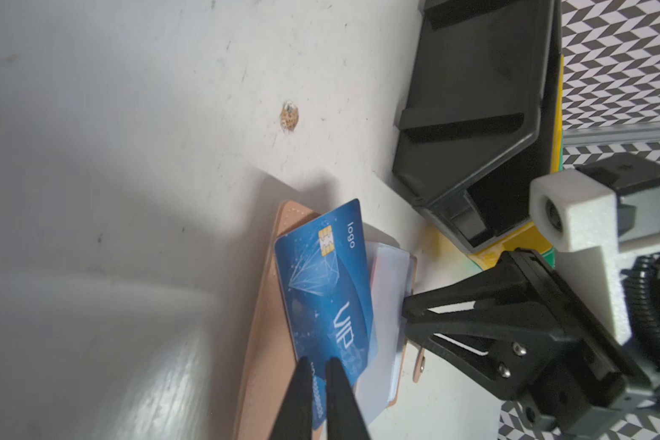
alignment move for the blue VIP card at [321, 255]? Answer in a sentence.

Move 0.8 cm right and 1.2 cm up to align with the blue VIP card.

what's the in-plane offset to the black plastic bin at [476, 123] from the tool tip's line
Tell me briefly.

Roughly 9.9 cm right and 5.2 cm up.

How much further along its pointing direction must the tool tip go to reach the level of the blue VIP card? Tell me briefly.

The blue VIP card: 3.9 cm.

